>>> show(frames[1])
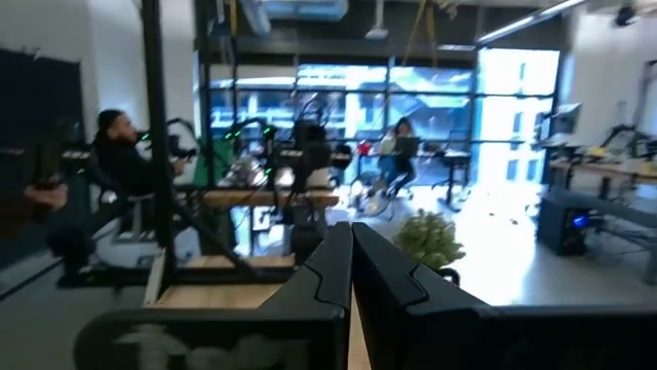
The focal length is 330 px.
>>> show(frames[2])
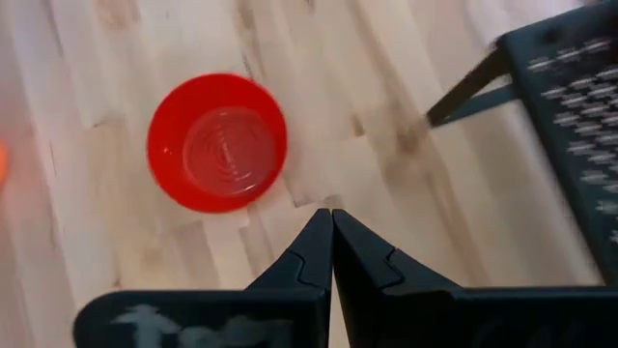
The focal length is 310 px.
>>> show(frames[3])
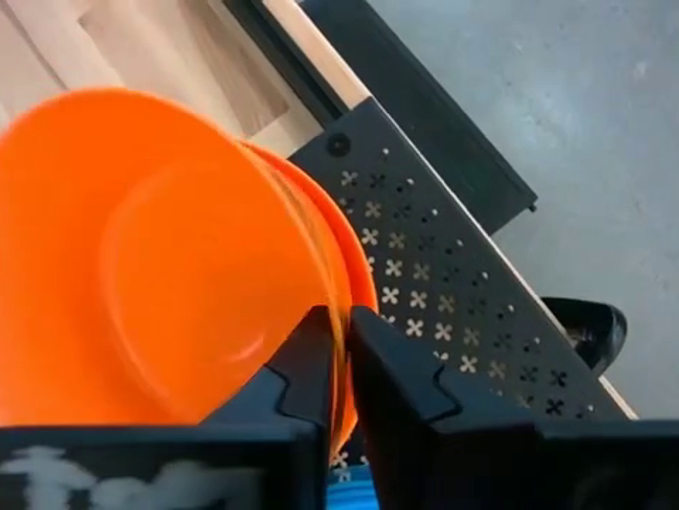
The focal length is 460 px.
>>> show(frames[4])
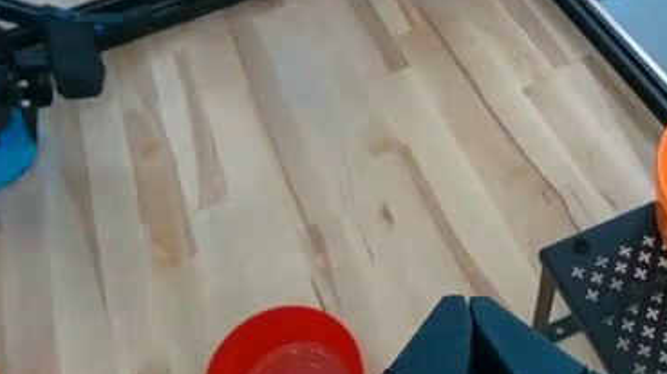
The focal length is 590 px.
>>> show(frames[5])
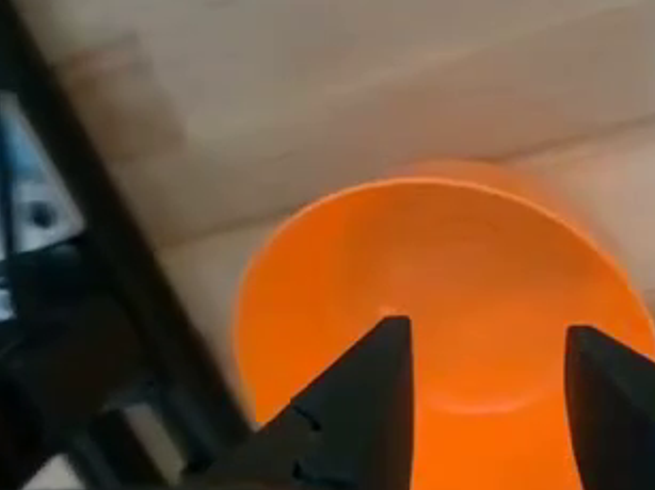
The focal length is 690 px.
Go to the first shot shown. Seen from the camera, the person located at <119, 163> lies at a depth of 215 centimeters.
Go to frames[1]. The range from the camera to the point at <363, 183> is 457 centimeters.
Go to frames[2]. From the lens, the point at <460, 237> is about 28 centimeters away.
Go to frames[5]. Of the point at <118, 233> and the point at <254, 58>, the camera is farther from the point at <118, 233>.
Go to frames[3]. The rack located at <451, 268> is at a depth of 19 centimeters.
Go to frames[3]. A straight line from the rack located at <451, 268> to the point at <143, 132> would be 12 centimeters long.
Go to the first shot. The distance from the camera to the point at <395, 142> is 445 centimeters.
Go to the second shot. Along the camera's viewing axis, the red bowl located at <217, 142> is 30 centimeters out.
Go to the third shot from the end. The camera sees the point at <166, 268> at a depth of 15 centimeters.
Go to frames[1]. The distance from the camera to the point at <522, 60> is 469 centimeters.
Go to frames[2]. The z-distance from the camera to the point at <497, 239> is 28 centimeters.
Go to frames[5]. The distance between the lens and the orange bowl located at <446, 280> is 22 centimeters.
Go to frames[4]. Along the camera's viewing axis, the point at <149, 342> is 51 centimeters out.
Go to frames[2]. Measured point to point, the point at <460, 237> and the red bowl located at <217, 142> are 24 centimeters apart.
